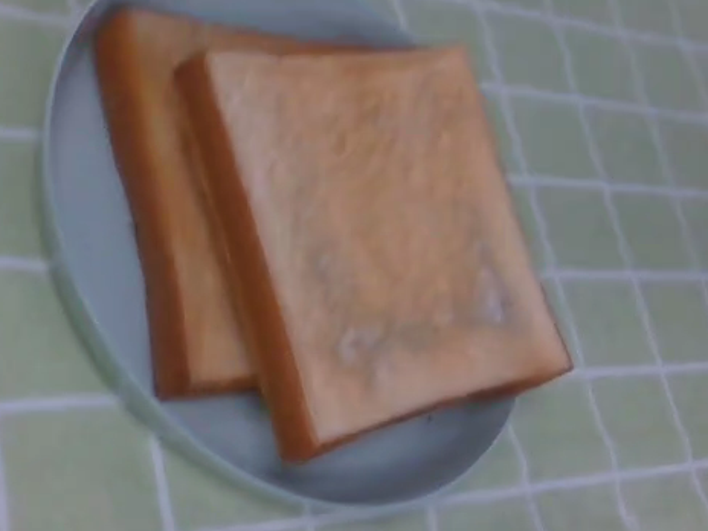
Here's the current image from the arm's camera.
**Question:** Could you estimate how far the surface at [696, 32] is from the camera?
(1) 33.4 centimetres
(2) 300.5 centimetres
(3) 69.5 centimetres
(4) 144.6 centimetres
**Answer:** (3) 69.5 centimetres

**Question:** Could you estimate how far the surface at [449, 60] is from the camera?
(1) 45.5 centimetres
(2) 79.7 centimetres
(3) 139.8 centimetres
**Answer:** (1) 45.5 centimetres

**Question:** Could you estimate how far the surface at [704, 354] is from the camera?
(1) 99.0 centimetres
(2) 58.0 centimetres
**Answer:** (2) 58.0 centimetres

